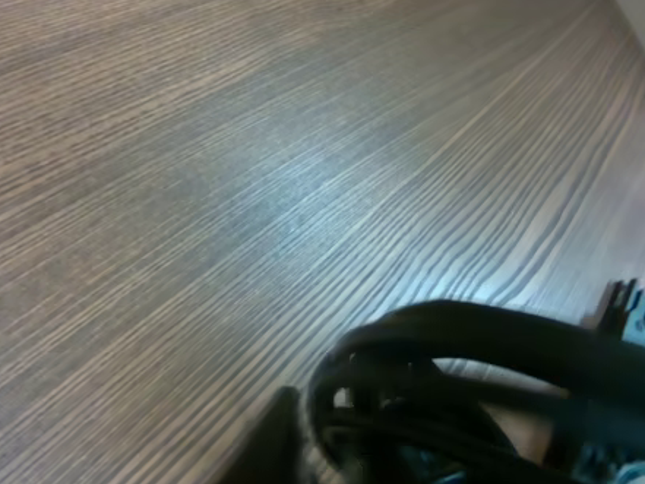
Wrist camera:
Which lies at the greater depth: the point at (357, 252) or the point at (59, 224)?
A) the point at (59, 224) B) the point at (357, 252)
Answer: B) the point at (357, 252)
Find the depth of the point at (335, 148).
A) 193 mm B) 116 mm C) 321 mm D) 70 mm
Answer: C) 321 mm
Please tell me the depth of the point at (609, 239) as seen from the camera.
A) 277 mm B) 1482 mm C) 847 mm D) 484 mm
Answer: D) 484 mm
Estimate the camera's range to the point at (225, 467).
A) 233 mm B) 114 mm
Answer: A) 233 mm
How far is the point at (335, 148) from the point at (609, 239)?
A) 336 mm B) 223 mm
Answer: A) 336 mm
